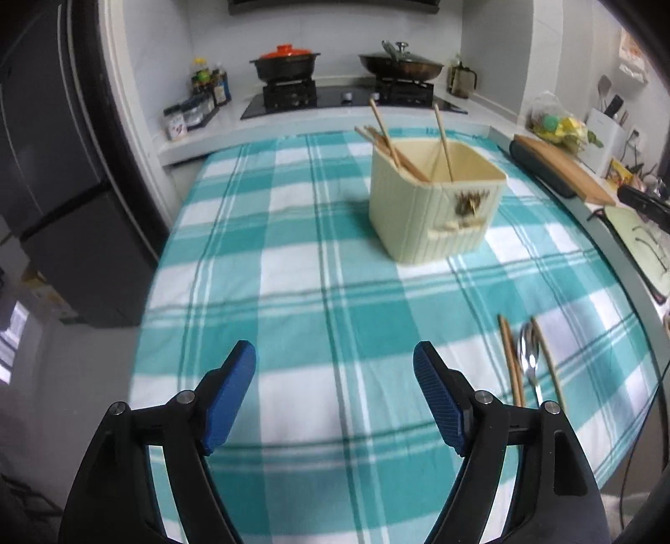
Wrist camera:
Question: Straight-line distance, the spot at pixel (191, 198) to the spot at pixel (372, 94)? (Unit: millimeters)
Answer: The distance is about 614 millimeters.

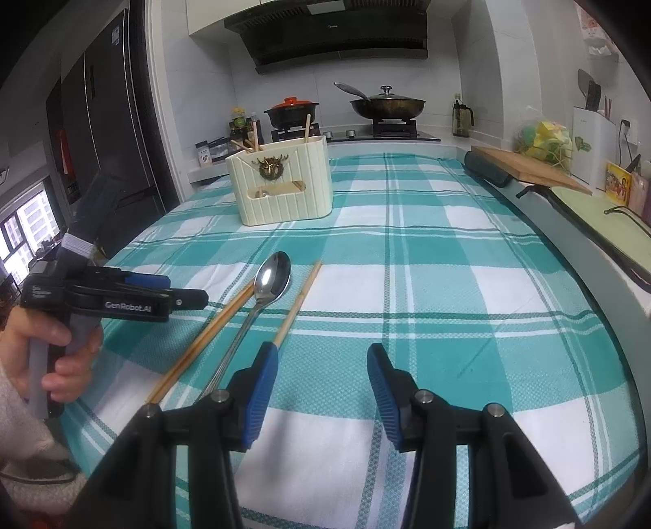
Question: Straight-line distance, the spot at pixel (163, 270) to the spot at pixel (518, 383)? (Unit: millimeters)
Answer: The distance is about 454 millimeters.

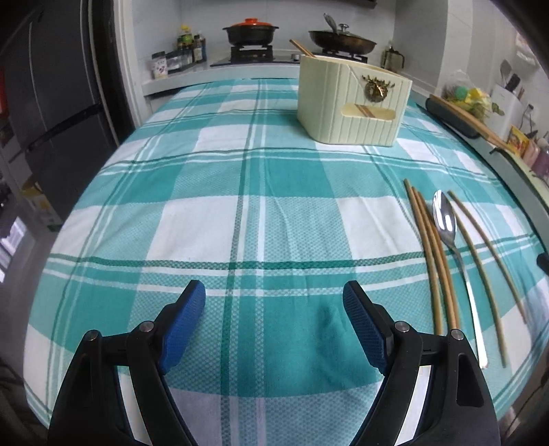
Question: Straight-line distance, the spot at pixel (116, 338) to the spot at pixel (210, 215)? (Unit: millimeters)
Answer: The distance is about 142 millimeters.

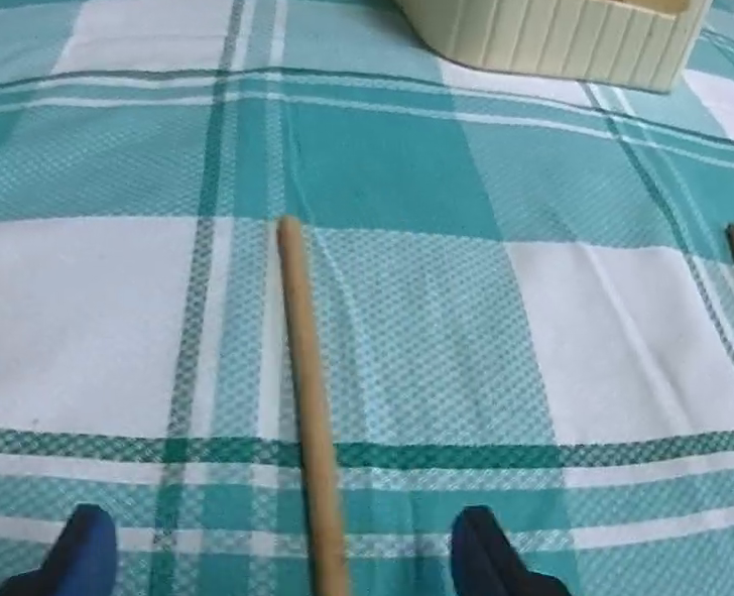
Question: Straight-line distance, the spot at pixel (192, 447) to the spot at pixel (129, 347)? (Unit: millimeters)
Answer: The distance is about 34 millimeters.

